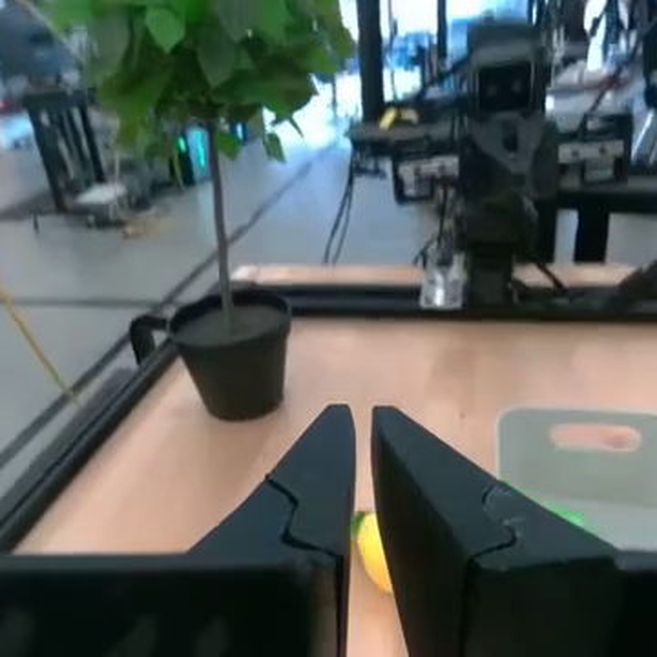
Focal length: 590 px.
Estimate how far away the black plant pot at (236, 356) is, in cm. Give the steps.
True size ≈ 10.0 cm
Edge pixels: (192, 376), (289, 328)
Size in the image = √((289 - 192)² + (376 - 328)²) = 108 px
Depth = focal length × true size / size in the image = 590 × 10.0 / 108 = 54.6 cm
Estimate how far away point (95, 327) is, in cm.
289.0
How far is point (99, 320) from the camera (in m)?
2.95
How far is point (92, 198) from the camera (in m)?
4.58
